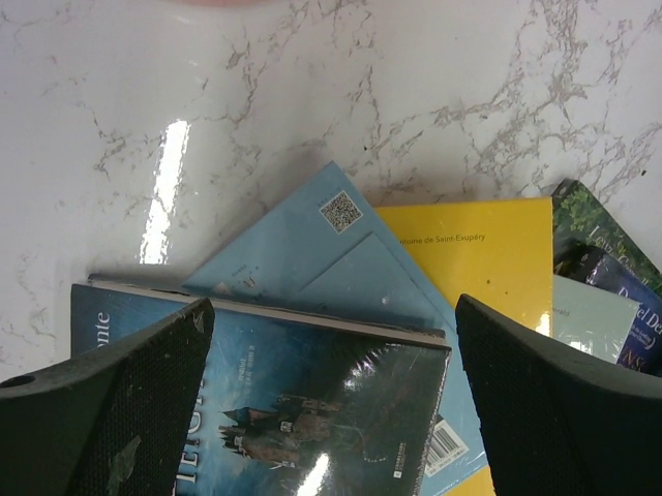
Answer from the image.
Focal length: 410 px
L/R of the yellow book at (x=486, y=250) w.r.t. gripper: right
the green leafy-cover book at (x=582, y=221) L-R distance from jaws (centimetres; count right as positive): +18.6
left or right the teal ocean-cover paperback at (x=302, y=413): left
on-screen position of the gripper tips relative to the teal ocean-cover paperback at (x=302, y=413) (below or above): above
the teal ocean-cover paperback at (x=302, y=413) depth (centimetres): 23.3
